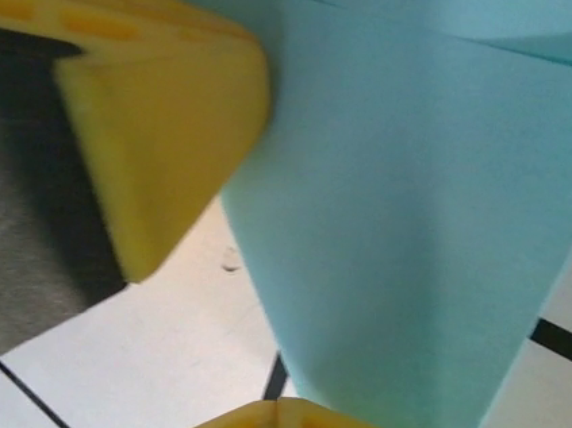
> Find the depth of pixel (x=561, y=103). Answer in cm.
7.3
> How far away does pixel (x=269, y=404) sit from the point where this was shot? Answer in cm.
8.6
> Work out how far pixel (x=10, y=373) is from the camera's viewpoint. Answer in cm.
17.0
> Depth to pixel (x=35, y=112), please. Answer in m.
0.060
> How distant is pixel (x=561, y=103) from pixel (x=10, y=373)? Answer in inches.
6.8
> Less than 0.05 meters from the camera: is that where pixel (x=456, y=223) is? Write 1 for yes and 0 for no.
0
